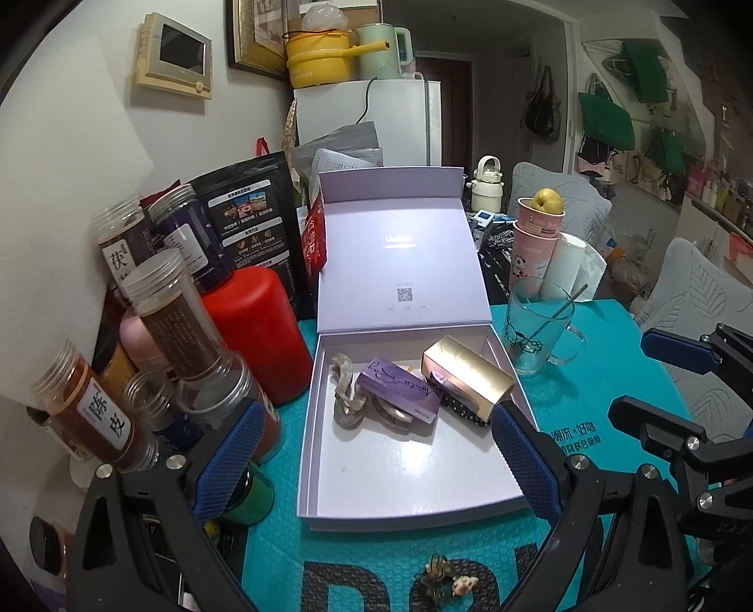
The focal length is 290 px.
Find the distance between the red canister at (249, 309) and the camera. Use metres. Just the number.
0.261
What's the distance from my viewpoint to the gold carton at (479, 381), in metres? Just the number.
0.278
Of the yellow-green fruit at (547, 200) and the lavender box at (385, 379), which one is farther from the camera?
yellow-green fruit
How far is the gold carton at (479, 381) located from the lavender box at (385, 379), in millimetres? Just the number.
98
